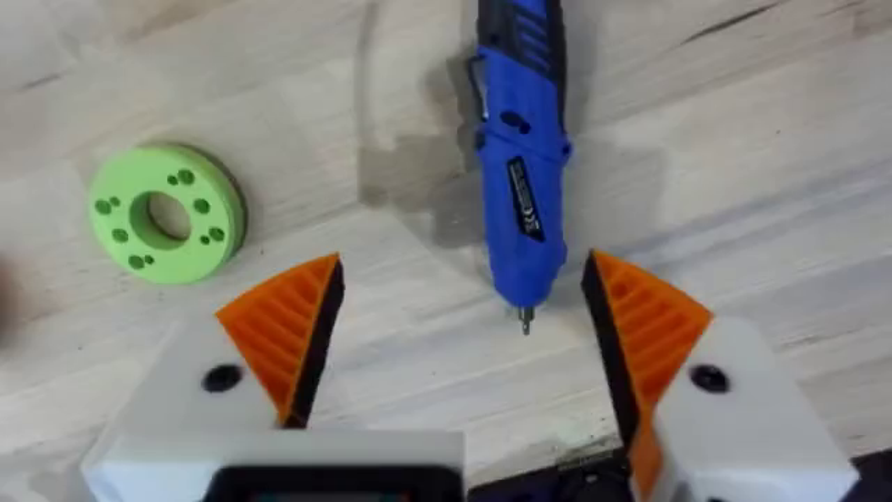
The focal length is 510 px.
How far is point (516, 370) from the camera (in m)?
0.375
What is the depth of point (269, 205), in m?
0.332
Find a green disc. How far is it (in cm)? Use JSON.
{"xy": [169, 214], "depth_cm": 33.2}
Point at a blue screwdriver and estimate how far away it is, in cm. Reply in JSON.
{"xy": [519, 155], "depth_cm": 27.9}
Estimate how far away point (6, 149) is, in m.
0.321
